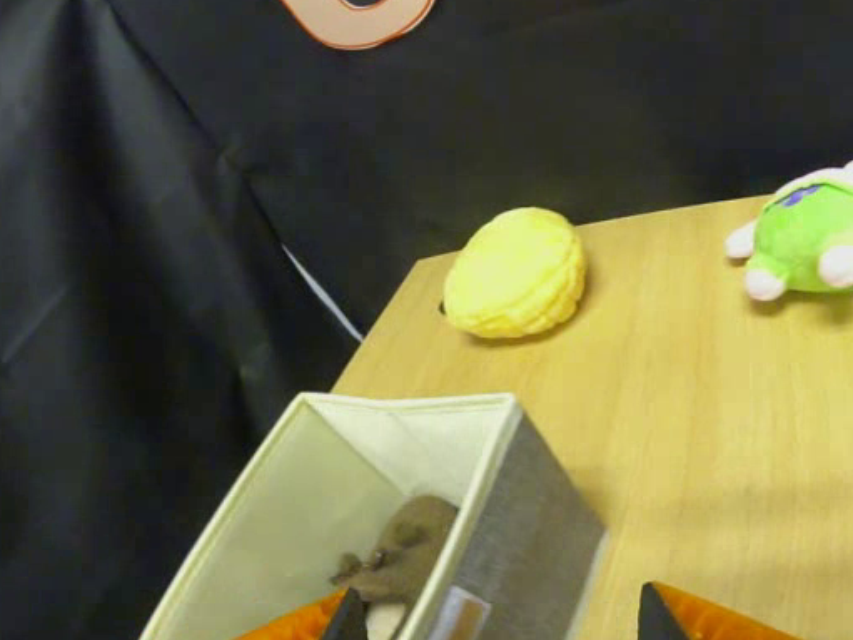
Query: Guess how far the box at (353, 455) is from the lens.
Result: 40.3cm.
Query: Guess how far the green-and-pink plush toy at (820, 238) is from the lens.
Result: 36.7cm.
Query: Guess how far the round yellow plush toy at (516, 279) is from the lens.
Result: 53.5cm.
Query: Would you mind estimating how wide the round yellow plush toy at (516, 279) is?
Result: 14.3cm or so.
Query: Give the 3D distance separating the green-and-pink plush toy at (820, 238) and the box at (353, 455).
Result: About 41.4cm, straight-line.
